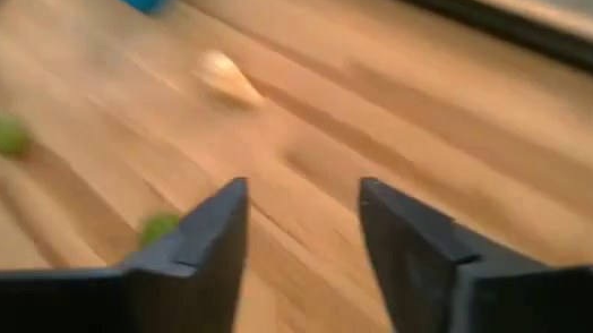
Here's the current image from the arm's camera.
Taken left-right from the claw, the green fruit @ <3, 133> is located 12.6 inches to the left.
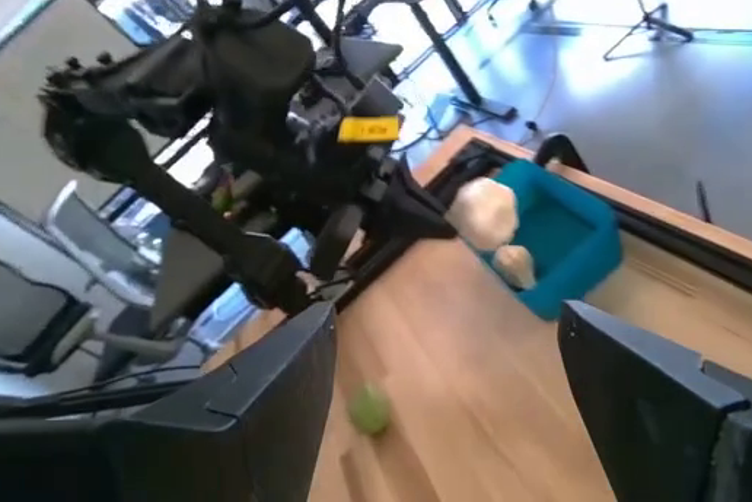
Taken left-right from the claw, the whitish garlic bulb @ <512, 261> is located 3.9 inches to the right.
